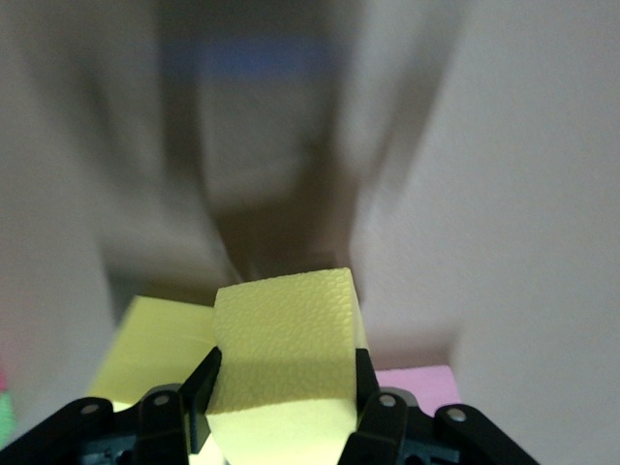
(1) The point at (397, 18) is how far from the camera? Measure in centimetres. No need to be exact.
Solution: 12 centimetres
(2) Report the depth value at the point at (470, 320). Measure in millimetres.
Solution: 213 millimetres
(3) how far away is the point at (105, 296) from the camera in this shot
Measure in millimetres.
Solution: 204 millimetres
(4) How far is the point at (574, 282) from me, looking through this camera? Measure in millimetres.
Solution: 193 millimetres
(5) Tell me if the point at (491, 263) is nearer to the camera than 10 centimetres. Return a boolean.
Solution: False
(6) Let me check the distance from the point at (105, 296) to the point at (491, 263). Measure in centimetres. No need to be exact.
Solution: 20 centimetres
